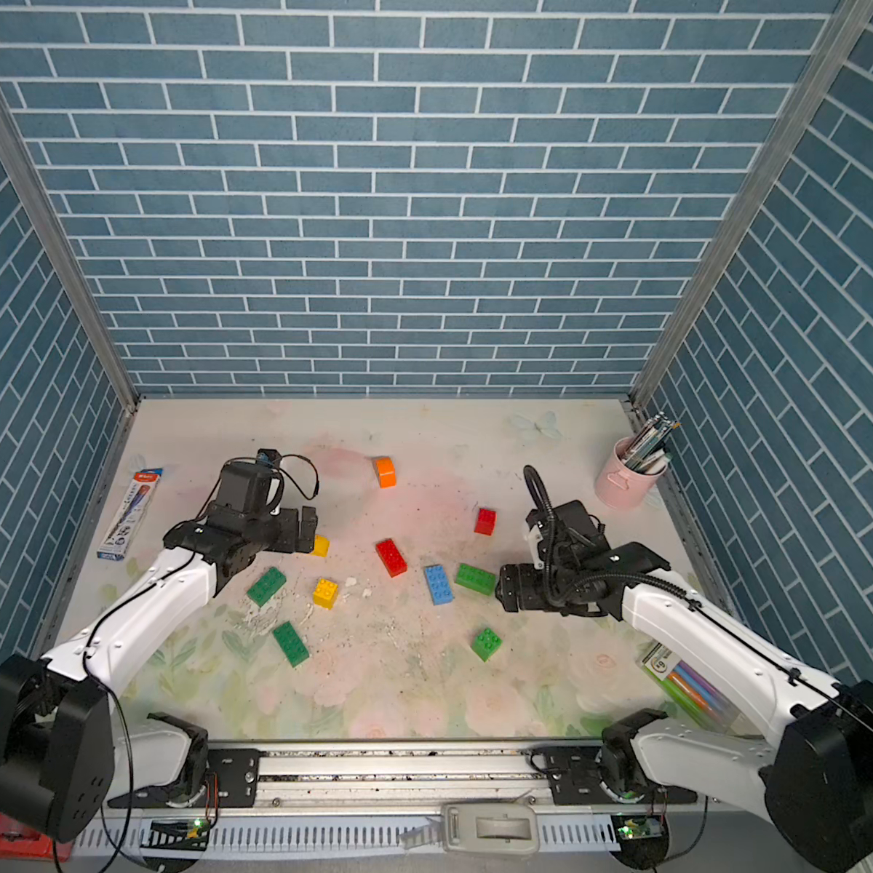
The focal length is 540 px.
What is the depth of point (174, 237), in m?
0.97
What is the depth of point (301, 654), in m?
0.86
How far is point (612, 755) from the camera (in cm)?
66.4
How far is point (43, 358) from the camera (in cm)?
94.4
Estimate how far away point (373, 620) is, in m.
0.91
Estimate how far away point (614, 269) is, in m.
1.03
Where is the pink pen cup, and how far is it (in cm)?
(618, 484), 100.1 cm
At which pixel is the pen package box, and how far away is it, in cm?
(137, 495), 104.6 cm
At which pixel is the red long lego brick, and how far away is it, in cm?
(394, 562), 96.2 cm
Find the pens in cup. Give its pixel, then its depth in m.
(647, 452), 0.982 m
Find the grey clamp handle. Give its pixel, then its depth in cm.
(484, 827), 69.5 cm
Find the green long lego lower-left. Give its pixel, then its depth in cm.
(286, 636), 87.2 cm
